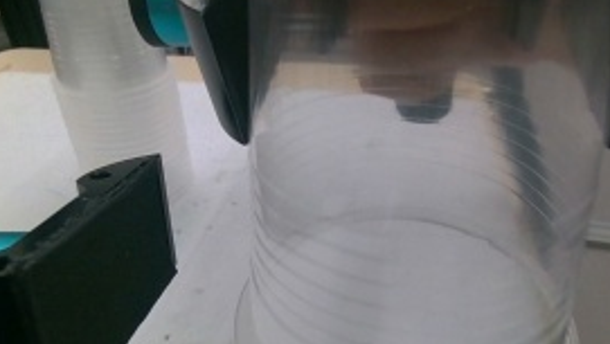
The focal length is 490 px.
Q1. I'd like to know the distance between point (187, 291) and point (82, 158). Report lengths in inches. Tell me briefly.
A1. A straight line from point (187, 291) to point (82, 158) would be 4.4 inches long.

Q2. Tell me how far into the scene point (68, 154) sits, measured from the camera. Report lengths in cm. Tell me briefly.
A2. From the lens, point (68, 154) is about 40.9 centimeters away.

